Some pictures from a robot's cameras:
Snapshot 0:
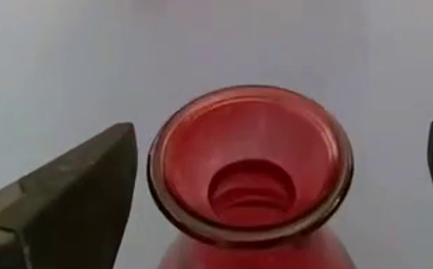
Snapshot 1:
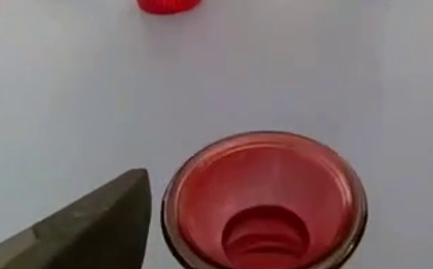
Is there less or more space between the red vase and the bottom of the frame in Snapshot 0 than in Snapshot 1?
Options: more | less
more
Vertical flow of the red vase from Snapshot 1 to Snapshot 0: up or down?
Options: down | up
up
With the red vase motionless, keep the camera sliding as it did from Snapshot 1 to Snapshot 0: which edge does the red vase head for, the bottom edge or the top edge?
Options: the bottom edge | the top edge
the top edge
